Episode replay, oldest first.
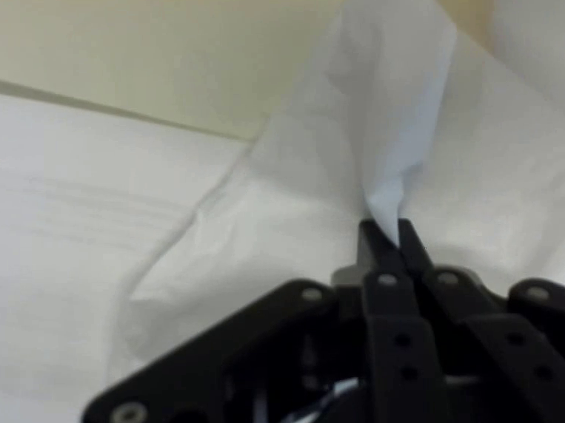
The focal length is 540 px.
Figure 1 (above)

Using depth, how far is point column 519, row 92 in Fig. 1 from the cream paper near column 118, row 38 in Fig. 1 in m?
0.130

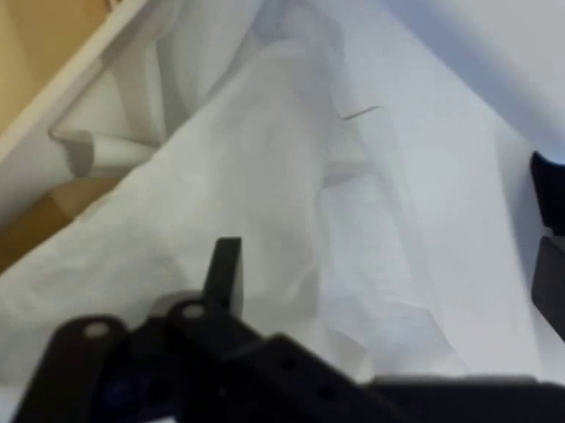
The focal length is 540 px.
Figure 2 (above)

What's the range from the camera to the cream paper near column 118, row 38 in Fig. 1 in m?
0.170

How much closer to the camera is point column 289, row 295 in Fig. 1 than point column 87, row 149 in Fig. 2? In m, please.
0.090

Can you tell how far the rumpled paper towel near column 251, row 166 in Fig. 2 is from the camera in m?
0.200

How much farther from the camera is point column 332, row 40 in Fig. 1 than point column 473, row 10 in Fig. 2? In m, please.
0.042

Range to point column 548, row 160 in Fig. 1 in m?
0.179

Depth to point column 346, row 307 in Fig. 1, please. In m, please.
0.126

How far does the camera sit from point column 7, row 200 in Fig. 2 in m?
0.193

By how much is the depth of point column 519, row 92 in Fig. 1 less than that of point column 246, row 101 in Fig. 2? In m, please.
0.029

